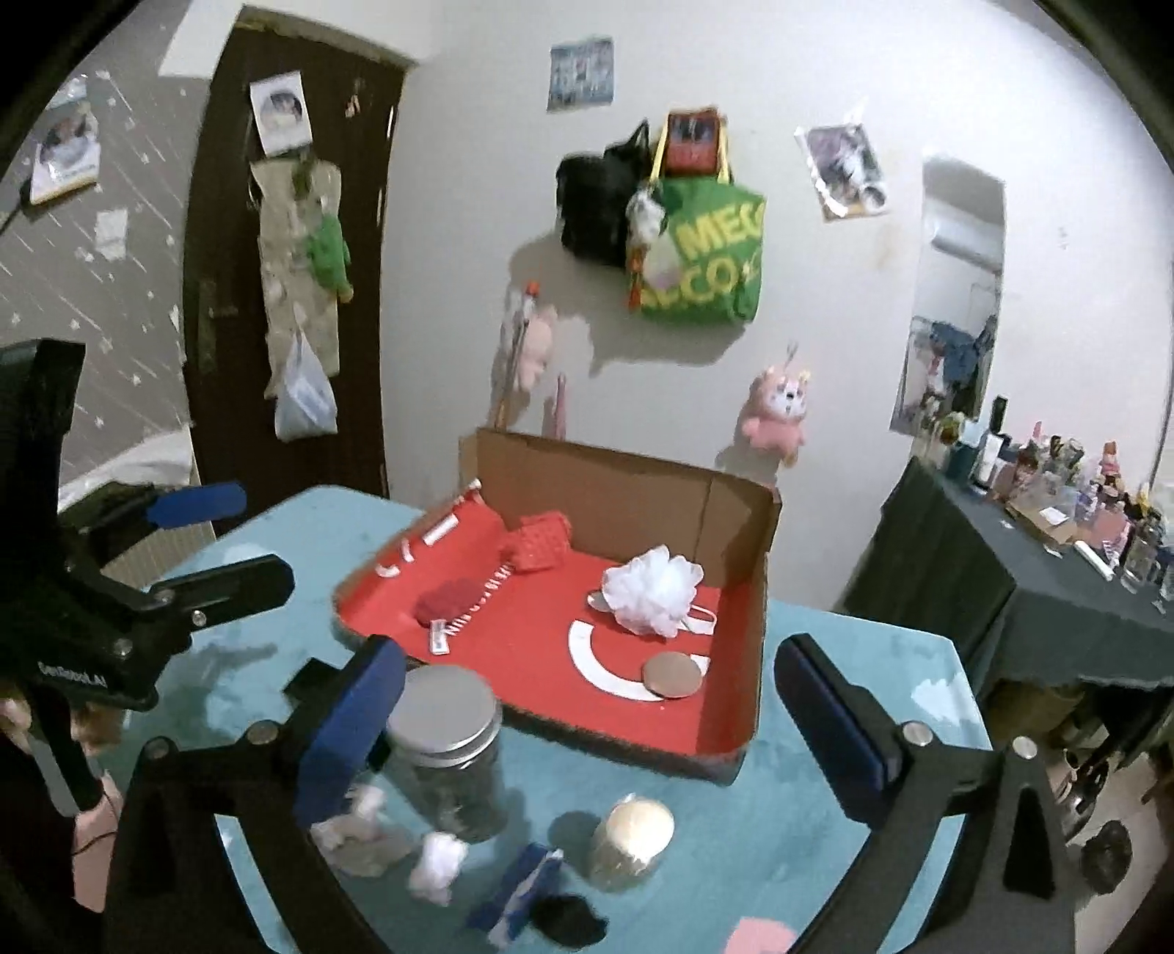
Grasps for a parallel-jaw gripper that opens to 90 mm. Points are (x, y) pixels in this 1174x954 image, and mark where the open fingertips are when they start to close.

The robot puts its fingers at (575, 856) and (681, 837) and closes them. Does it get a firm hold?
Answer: Yes

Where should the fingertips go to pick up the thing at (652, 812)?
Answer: [[579, 826], [678, 864]]

